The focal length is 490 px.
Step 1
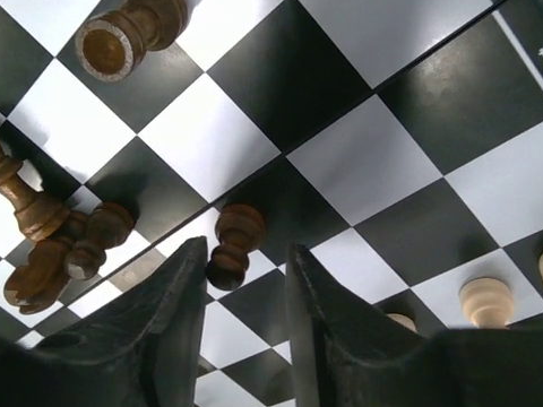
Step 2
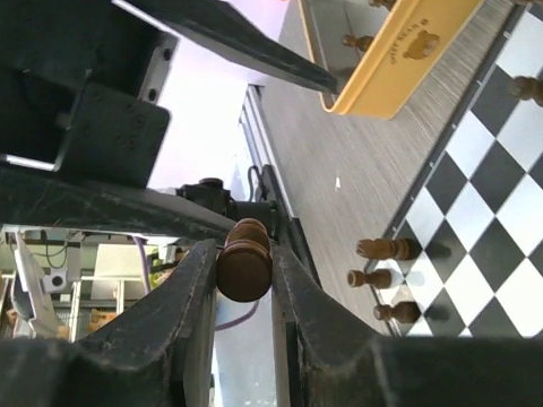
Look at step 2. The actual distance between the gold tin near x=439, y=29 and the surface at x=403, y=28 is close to 2.7 centimeters.
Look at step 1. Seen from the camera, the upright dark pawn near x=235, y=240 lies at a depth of 14.8 centimeters.
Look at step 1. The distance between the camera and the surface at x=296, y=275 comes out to 11.1 centimeters.
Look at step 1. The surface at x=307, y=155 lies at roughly 14.2 centimeters from the camera.
